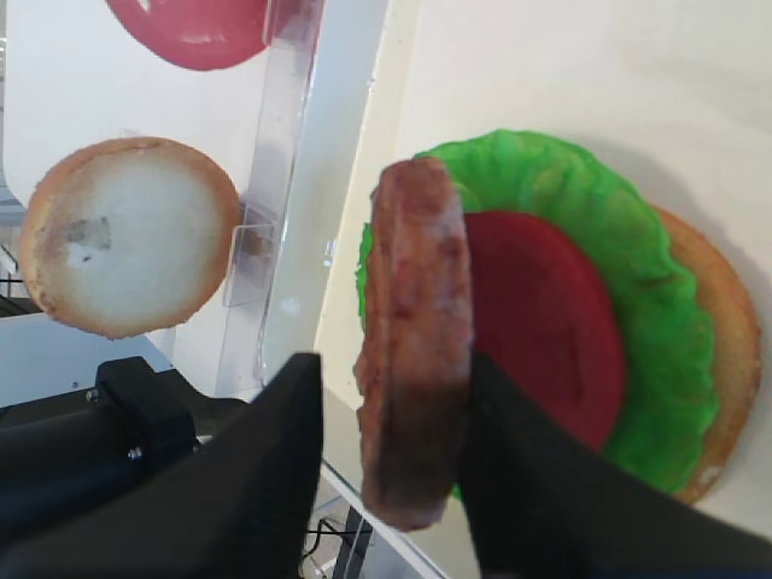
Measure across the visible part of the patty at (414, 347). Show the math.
Real size ≈ 7.9 cm
Edges: (401, 530), (429, 159)
Apparent size = √((429 - 401)² + (530 - 159)²) = 372 px
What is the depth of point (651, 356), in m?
0.15
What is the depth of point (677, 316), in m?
0.14
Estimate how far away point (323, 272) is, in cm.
25.9
